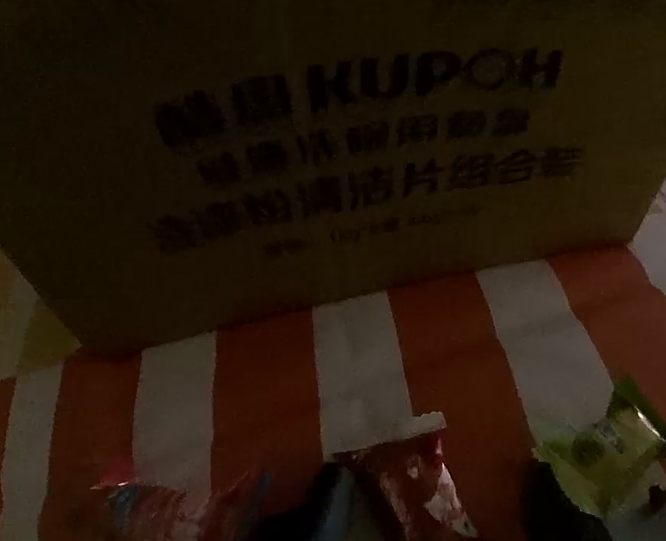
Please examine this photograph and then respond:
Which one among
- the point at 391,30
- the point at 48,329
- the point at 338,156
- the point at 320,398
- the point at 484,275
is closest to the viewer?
the point at 391,30

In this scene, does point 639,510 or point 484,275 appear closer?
point 639,510

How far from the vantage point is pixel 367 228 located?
0.149 m

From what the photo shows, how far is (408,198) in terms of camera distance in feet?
0.464

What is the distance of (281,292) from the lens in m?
0.167

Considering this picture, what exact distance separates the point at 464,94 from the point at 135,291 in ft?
0.388

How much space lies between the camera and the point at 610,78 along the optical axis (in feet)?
0.362

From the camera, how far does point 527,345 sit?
0.152 meters

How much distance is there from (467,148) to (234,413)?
11.2 centimetres

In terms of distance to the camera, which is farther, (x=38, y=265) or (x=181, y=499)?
(x=38, y=265)

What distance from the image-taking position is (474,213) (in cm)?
15.0

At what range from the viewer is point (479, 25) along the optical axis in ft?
0.325

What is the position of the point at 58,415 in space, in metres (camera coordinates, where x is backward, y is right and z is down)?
(-0.166, -0.117, 0.052)

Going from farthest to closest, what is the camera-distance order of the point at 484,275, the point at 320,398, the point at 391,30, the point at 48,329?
the point at 48,329 > the point at 484,275 > the point at 320,398 > the point at 391,30

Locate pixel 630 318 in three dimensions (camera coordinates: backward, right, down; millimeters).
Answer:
(-152, 111, 15)

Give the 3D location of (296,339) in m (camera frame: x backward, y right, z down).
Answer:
(-0.169, -0.013, 0.024)

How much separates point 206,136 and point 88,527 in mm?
127

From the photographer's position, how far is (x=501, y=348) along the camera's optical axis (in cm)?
15.3

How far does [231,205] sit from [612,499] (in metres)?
0.138

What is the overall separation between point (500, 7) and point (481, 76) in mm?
20

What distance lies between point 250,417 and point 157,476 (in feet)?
0.129

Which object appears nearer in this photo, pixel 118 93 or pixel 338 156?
pixel 118 93

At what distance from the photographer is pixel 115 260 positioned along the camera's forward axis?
14.0 centimetres
